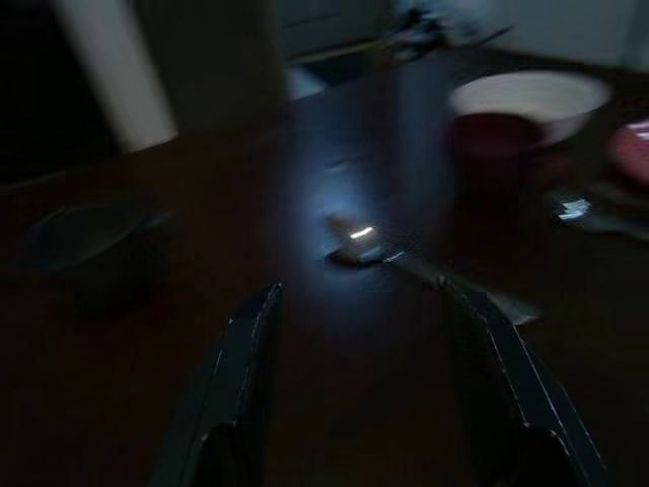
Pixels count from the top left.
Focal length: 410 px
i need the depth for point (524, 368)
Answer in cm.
7.3 cm
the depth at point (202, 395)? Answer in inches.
2.8 in
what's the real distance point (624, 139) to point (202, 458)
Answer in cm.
48.3 cm
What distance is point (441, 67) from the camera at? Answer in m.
0.775 m
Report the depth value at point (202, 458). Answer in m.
0.064 m
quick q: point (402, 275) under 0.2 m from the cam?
nope
